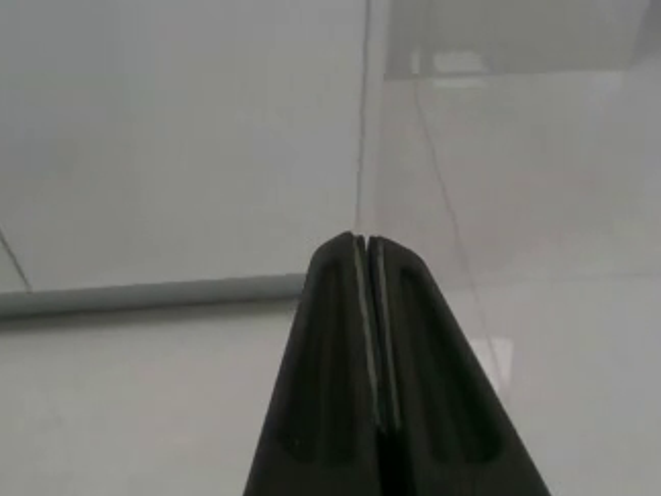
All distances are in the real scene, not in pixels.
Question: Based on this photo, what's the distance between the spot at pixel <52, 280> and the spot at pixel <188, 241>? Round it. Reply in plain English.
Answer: Straight line: 18 centimetres.

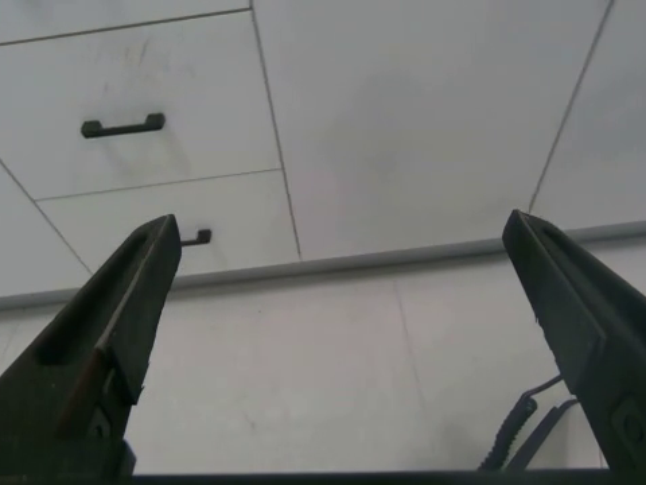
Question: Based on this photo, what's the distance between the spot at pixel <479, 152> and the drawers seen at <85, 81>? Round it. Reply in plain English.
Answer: Straight line: 52 centimetres.

